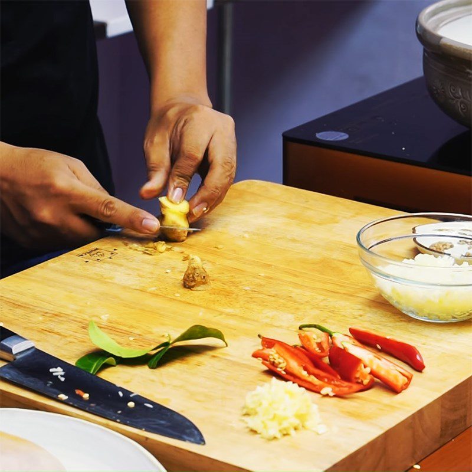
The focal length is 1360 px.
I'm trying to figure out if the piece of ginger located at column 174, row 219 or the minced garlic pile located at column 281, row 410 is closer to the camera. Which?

the minced garlic pile

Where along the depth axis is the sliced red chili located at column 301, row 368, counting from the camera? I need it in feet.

around 4.3 ft

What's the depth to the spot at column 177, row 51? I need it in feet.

around 6.2 ft

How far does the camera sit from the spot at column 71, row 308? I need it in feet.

around 4.8 ft

